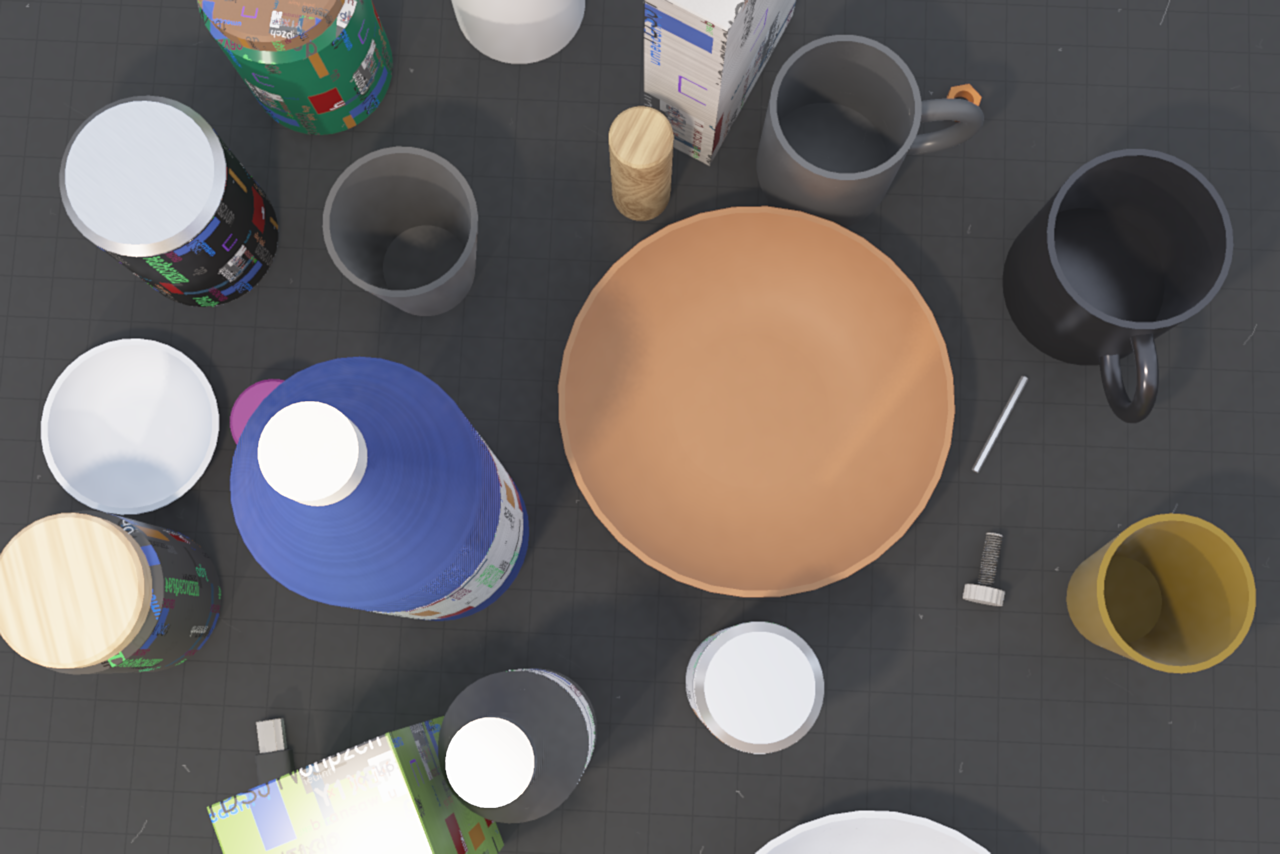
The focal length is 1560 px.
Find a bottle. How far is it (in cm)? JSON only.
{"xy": [517, 743], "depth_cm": 53.5}
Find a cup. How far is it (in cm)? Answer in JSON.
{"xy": [404, 229], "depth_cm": 79.3}
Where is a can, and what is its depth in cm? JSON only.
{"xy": [755, 686], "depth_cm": 63.3}
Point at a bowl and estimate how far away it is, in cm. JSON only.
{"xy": [129, 426], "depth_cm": 78.1}
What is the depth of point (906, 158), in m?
0.80
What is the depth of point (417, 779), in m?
0.59
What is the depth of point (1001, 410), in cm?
78.5
